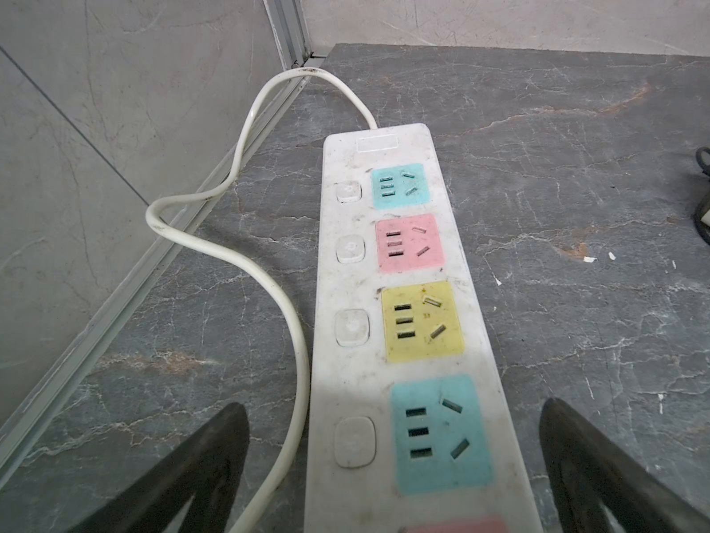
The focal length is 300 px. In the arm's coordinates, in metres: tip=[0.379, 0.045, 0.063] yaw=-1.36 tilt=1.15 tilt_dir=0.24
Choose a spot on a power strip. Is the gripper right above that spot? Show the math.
Power strip: pixel (416, 465)
Going straight down, the gripper lands at: (397, 442)
Error right in the image ≈ 0.008 m
Error up in the image ≈ -0.007 m
Image right, in the arm's axes = (cos(yaw), sin(yaw)) = (cos(-1.36), sin(-1.36)) = (0.209, -0.978)
Image up, in the arm's axes = (-sin(yaw), cos(yaw)) = (0.978, 0.209)
Move = error right × image right + error up × image up = 0.008 × (0.209, -0.978) + (-0.007) × (0.978, 0.209) = (-0.005, -0.009) m
New position = tip + move = (0.379, 0.045) + (-0.005, -0.009) = (0.374, 0.036) m
Length of the move = √((-0.005)² + (-0.009)²) = 0.010 m
Lined up (within 0.02 m)? 0.010 < 0.02, so yes
